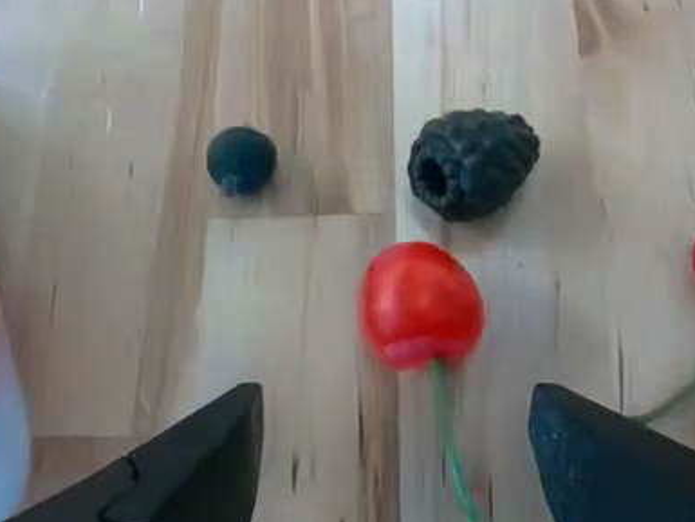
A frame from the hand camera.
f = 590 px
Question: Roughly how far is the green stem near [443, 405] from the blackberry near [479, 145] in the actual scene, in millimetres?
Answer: Best guess: 52 millimetres.

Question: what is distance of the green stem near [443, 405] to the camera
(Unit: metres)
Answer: That's 0.121 metres.

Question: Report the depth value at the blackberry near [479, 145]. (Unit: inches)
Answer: I'd estimate 4.4 inches.

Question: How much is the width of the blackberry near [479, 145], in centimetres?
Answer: roughly 2.5 centimetres

